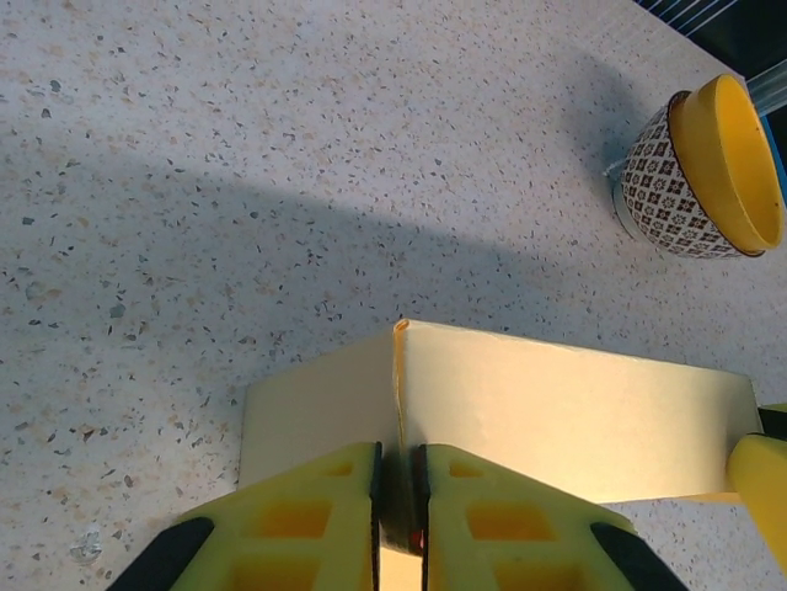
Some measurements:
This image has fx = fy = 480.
Along the tool axis, the paper box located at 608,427 sits beyond the tool tip by 3 centimetres.
Relative to the gripper, the patterned bowl located at 659,209 is on the right.
In the pointing direction, the distance still to close between the jaws and the patterned bowl located at 659,209 is 22 centimetres.
From the end effector fingertips to the yellow bowl located at 722,148 it is 27 centimetres.
